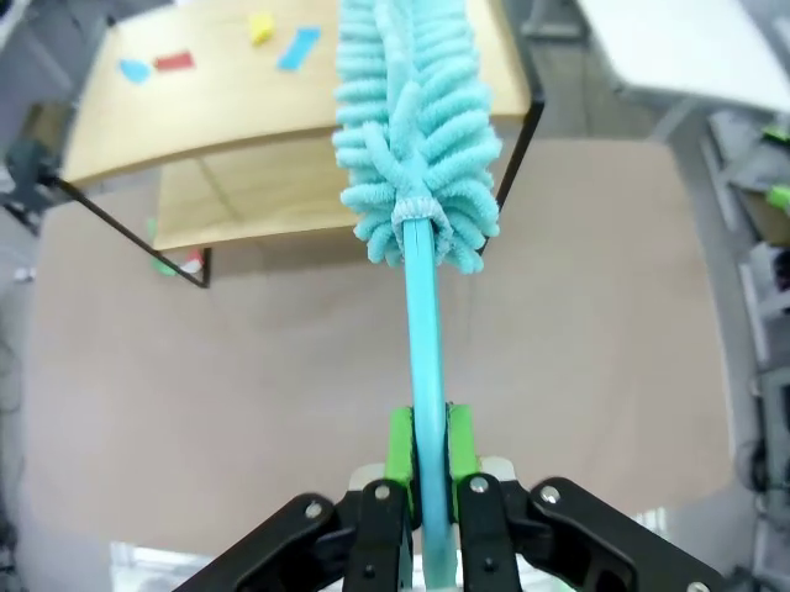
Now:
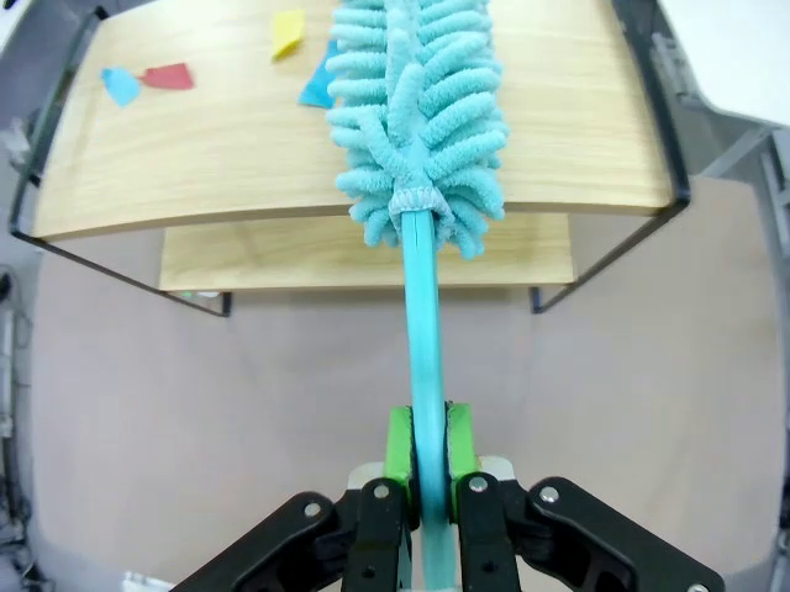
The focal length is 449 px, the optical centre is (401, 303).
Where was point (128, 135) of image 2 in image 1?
[145, 101]
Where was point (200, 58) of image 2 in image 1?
[198, 47]
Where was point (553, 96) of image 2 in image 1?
hidden
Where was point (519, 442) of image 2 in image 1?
[474, 376]
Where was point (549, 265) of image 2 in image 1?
hidden
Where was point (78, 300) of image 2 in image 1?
[70, 289]
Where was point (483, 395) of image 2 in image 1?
hidden
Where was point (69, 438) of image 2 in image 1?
[62, 418]
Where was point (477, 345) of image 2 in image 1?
hidden
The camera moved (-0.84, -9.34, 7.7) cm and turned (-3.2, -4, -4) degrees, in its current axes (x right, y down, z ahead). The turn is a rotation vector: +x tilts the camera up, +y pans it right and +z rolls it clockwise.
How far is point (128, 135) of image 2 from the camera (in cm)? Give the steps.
Same point in image 1: (145, 101)
Lens distortion: too large to triangulate
Depth ≈ 23.0 cm
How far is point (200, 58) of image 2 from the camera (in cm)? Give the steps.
Same point in image 1: (198, 47)
Lens distortion: too large to triangulate
Depth ≈ 23.6 cm
